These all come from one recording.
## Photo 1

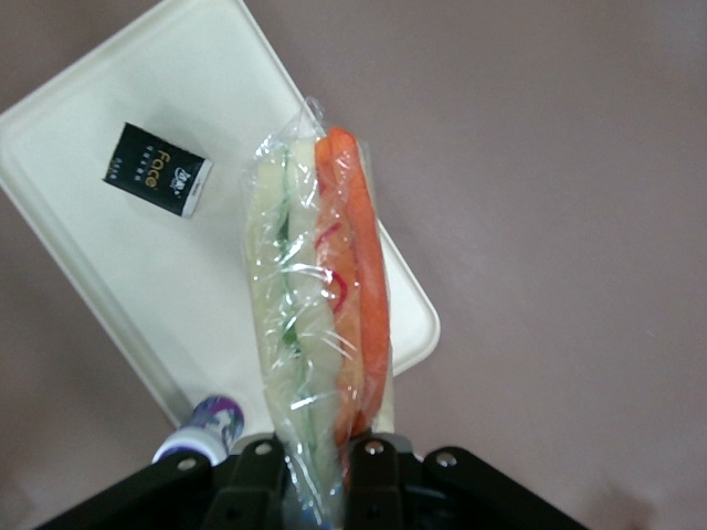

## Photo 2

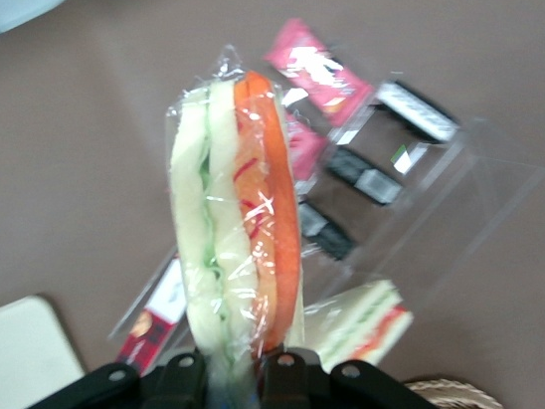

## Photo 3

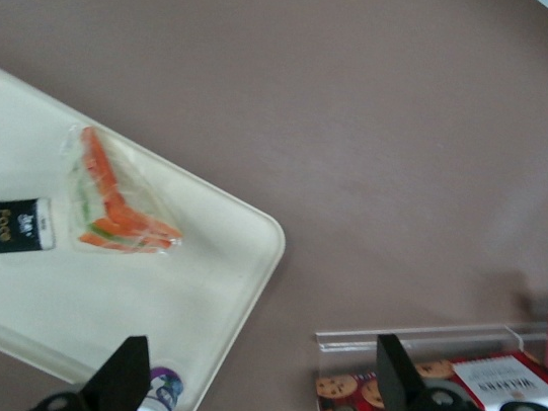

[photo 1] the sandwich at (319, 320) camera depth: 128 millimetres.
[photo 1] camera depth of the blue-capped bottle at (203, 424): 360 millimetres.
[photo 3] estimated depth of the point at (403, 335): 453 millimetres.
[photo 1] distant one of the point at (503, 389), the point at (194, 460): The point at (503, 389).
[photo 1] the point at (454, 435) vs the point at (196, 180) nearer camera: The point at (196, 180).
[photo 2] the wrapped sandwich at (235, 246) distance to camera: 139 millimetres.
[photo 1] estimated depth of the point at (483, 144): 380 millimetres.
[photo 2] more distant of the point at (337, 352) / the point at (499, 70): The point at (499, 70).
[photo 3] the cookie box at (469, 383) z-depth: 377 millimetres.
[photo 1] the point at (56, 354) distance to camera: 408 millimetres.
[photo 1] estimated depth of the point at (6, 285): 399 millimetres.
